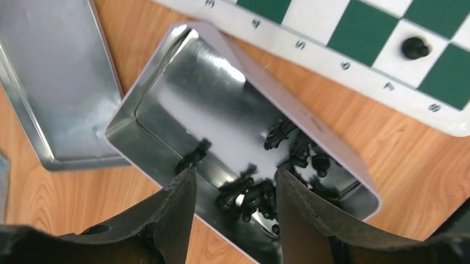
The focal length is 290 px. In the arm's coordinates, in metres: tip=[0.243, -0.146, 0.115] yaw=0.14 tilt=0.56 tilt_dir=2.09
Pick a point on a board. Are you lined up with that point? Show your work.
Board: pixel (334, 23)
Spot straight below the gripper: (263, 117)
Error right in the image ≈ 0.048 m
Error up in the image ≈ 0.074 m
Image right, in the arm's axes = (cos(yaw), sin(yaw)) = (cos(0.14), sin(0.14)) = (0.990, 0.140)
Image up, in the arm's axes = (-sin(yaw), cos(yaw)) = (-0.140, 0.990)
Move = error right * image right + error up * image up = 0.048 * (0.990, 0.140) + 0.074 * (-0.140, 0.990) = (0.037, 0.080) m
Goal = tip + move = (0.243, -0.146) + (0.037, 0.080) = (0.280, -0.066) m
Length of the move = sqrt(0.037^2 + 0.080^2) = 0.088 m
Lined up (within 0.02 m)? 0.088 >= 0.02, so no
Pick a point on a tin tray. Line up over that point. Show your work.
Tin tray: pixel (30, 13)
Spot straight below the gripper: (263, 117)
Error right in the image ≈ -0.205 m
Error up in the image ≈ 0.079 m
Image right, in the arm's axes = (cos(yaw), sin(yaw)) = (cos(0.14), sin(0.14)) = (0.990, 0.140)
Image up, in the arm's axes = (-sin(yaw), cos(yaw)) = (-0.140, 0.990)
Move = error right * image right + error up * image up = -0.205 * (0.990, 0.140) + 0.079 * (-0.140, 0.990) = (-0.214, 0.050) m
Goal = tip + move = (0.243, -0.146) + (-0.214, 0.050) = (0.029, -0.096) m
Length of the move = sqrt((-0.214)^2 + 0.050^2) = 0.220 m
Lined up already (within 0.02 m)? 0.220 >= 0.02, so no
